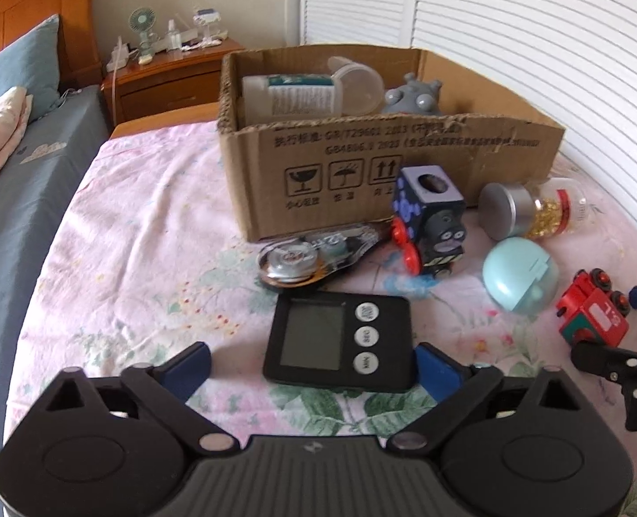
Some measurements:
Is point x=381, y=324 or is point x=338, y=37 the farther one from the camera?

point x=338, y=37

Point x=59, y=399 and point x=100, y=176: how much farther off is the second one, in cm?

19.6 centimetres

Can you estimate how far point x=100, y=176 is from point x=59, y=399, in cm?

26.7 centimetres

